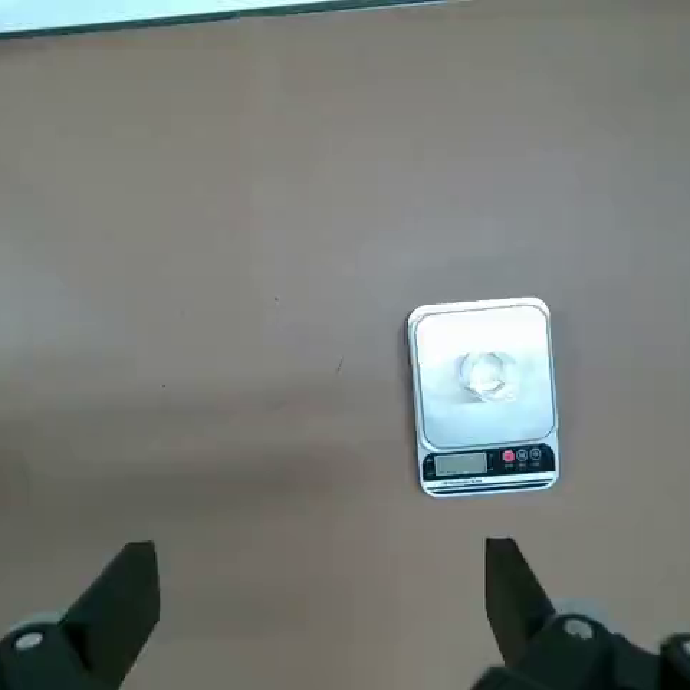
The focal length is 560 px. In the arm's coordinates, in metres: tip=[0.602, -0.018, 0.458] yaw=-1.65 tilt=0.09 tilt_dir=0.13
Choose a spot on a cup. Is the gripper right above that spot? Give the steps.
Cup: at (485, 373)
Spot straight below the gripper: (358, 387)
Offset right in the picture ~ 0.129 m
Offset up in the picture ~ 0.016 m
Picture right, in the arm's axes = (cos(yaw), sin(yaw)) = (cos(-1.65), sin(-1.65)) = (-0.079, -0.997)
Picture up, in the arm's axes = (-sin(yaw), cos(yaw)) = (0.997, -0.079)
Move = offset right * picture right + offset up * picture up = 0.129 * (-0.079, -0.997) + 0.016 * (0.997, -0.079) = (0.006, -0.130) m
New position = tip + move = (0.602, -0.018) + (0.006, -0.130) = (0.608, -0.148) m
Length of the move = sqrt(0.006**2 + (-0.130)**2) = 0.130 m
Lined up (within 0.02 m)? 0.130 >= 0.02, so no
